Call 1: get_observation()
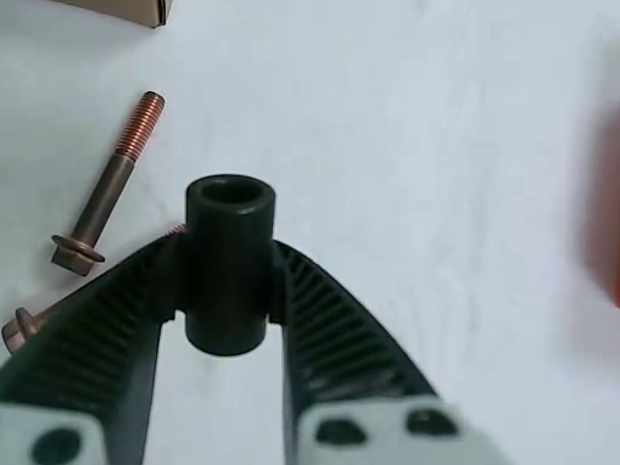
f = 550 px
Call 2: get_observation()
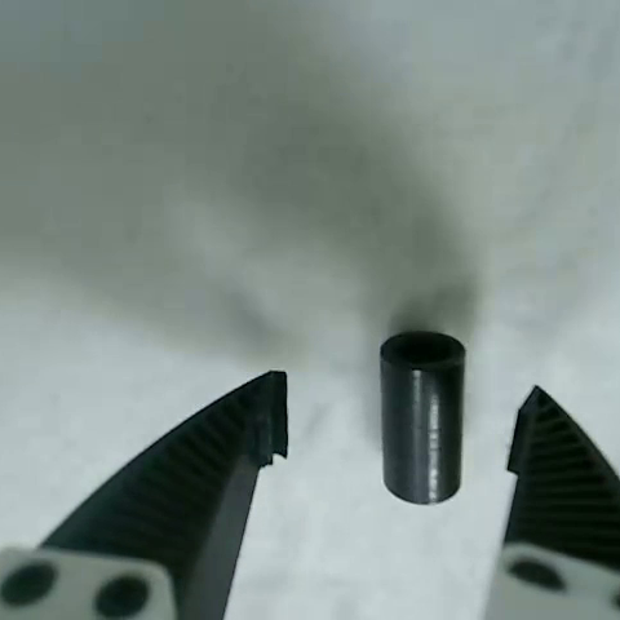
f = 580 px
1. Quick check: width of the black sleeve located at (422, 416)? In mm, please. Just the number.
18
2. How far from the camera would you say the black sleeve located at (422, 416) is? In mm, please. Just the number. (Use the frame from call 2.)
131
